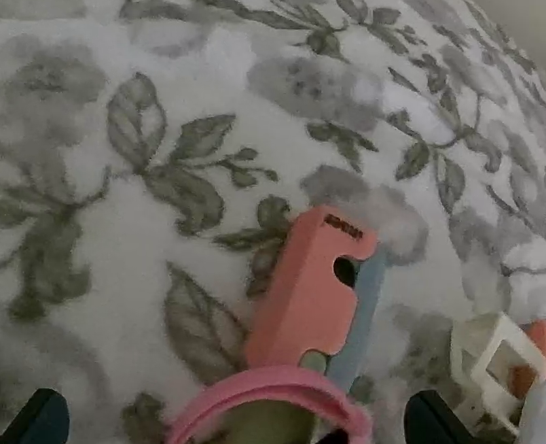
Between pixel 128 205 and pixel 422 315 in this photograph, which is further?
pixel 422 315

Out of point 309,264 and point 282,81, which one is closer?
point 309,264

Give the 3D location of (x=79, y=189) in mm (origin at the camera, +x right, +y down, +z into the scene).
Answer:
(-74, -14, 148)

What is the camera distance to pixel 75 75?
16.5cm

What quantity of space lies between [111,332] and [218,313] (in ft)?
0.131

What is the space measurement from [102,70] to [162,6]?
0.061m

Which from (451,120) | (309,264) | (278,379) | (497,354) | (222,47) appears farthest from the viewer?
(451,120)

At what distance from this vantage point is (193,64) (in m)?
0.186

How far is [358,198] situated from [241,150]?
0.059 metres

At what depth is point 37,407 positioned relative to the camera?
81 millimetres

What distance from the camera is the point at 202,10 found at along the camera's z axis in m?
0.210

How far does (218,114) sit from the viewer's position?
0.183 meters

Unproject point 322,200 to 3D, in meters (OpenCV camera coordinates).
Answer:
(0.022, -0.010, 0.186)

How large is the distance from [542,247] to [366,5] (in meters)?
0.201

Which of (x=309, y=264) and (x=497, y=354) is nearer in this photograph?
(x=309, y=264)

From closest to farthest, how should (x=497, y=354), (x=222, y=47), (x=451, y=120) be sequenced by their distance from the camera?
(x=497, y=354), (x=222, y=47), (x=451, y=120)

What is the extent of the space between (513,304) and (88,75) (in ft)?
0.827

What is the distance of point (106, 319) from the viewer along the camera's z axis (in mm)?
134

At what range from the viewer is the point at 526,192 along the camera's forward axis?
0.246 m

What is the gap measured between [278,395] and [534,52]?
0.475m

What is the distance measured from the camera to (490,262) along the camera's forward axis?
0.214m

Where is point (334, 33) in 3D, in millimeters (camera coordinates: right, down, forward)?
(40, -118, 240)

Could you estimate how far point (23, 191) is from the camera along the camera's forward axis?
0.139 metres
